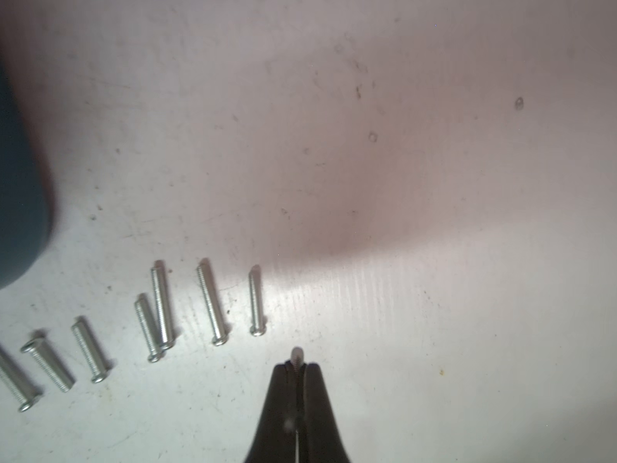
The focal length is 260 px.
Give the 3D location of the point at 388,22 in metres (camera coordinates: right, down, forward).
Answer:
(0.038, -0.094, 0.125)

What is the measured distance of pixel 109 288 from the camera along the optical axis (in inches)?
5.58

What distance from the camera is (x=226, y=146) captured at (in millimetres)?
130

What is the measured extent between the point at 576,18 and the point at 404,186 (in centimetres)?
11.6

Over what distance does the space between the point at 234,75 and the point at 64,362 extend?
17.7cm

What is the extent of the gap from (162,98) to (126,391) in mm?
157

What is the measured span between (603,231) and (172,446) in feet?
0.981

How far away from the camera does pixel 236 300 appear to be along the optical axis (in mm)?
150

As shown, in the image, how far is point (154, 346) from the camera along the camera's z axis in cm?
14.9

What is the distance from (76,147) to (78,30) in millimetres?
47

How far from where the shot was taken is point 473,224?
154 millimetres

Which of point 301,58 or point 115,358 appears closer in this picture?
point 301,58

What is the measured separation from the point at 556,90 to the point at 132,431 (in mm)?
309

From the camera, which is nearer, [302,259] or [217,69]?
[217,69]

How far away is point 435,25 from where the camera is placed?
0.129 m

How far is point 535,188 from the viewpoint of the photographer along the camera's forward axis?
15.3 cm

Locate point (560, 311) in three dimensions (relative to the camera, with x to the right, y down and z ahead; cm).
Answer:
(16.5, 4.8, 17.2)

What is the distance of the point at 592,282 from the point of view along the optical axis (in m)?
0.170

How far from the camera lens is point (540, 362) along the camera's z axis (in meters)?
0.180

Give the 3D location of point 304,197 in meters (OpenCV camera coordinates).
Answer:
(-0.002, -0.017, 0.140)

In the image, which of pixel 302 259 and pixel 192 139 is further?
pixel 302 259
